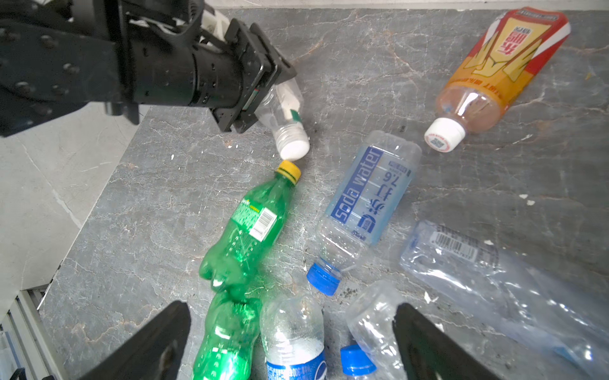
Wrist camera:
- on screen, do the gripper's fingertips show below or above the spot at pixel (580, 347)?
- Above.
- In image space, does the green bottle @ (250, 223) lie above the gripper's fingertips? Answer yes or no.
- Yes.
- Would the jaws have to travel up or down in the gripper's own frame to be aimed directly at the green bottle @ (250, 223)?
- Down.
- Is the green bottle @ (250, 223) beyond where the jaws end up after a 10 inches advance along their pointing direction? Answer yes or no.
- No.
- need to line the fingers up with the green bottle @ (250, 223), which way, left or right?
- Left.
